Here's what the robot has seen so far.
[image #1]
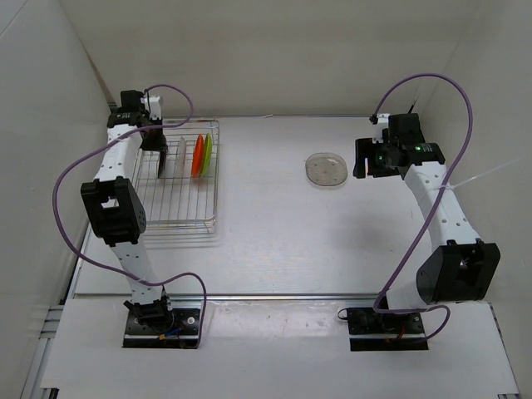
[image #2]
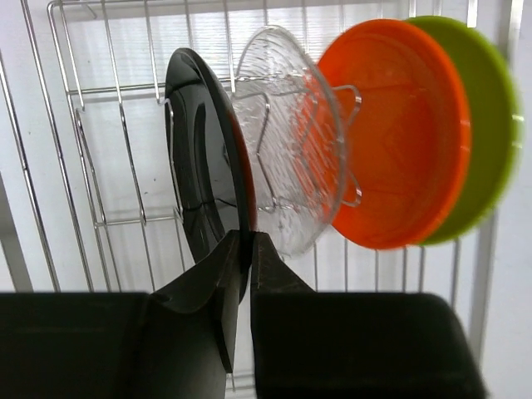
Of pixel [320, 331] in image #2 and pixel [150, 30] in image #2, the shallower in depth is pixel [320, 331] in image #2.
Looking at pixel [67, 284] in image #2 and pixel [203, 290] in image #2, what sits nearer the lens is pixel [203, 290] in image #2.
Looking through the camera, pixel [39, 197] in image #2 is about 291 millimeters away.
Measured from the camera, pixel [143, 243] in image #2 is 311 millimeters away.
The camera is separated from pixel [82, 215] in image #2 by 298 millimeters.
